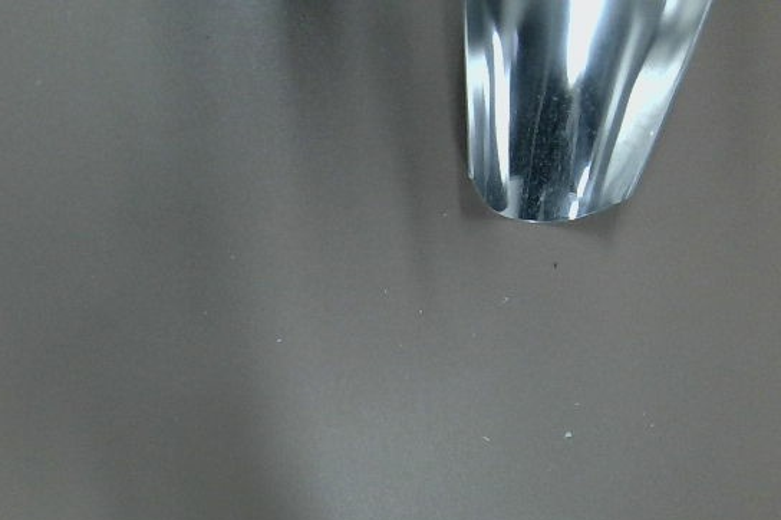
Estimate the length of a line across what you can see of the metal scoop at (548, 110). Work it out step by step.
True size ≈ 8.1 cm
Edge pixels: (468, 110), (668, 110)
Size in the image = 668 - 468 = 200 px
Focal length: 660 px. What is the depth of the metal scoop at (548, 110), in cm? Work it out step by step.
Depth = focal length × true size / size in the image = 660 × 8.1 / 200 = 26.7 cm
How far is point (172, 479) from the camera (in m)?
0.32
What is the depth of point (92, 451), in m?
0.32
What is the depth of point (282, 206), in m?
0.30
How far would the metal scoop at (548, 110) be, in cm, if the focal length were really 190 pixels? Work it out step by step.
Depth = focal length × true size / size in the image = 190 × 8.1 / 200 = 7.7 cm
